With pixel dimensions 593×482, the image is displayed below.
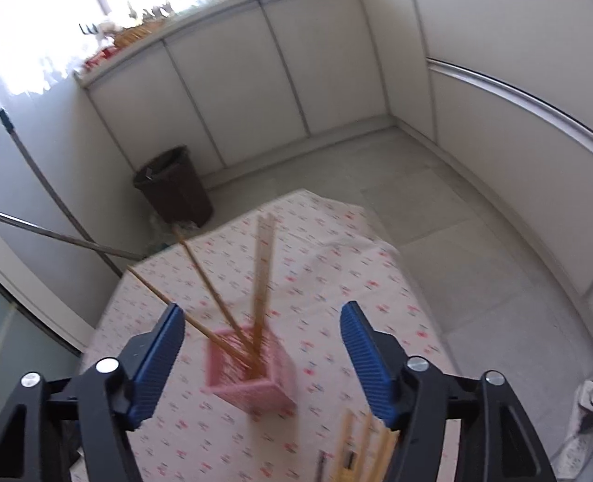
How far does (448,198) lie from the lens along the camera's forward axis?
84.1 cm

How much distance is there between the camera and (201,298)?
468 millimetres

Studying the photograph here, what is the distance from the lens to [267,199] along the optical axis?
112.5 centimetres

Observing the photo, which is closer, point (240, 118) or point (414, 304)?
point (414, 304)

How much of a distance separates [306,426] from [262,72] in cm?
114.3

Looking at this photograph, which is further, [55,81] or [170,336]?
[55,81]

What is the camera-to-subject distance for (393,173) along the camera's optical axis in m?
1.014

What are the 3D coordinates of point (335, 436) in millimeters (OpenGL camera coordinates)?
(51, -221, -269)

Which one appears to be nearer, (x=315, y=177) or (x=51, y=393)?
(x=51, y=393)

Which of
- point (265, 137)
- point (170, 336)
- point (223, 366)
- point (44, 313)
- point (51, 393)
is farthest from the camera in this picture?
point (265, 137)

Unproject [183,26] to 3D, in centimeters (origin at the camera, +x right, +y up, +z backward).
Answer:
(-40.2, 81.8, -79.3)

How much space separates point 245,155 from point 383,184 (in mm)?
622

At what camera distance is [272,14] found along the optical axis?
83.9 cm

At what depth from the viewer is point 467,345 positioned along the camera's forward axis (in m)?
0.518

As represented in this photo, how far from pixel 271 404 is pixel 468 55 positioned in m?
0.840

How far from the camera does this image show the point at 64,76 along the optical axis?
2.306ft

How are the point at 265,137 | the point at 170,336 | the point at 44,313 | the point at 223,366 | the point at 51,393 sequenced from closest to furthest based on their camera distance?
the point at 51,393, the point at 170,336, the point at 223,366, the point at 44,313, the point at 265,137

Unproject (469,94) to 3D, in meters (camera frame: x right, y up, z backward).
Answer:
(0.488, 0.389, -0.602)

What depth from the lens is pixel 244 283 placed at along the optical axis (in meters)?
0.468

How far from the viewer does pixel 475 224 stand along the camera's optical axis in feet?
2.413

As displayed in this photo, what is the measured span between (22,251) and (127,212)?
0.568 metres

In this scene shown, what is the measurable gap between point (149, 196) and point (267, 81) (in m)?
0.656

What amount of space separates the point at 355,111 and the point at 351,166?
0.284 m
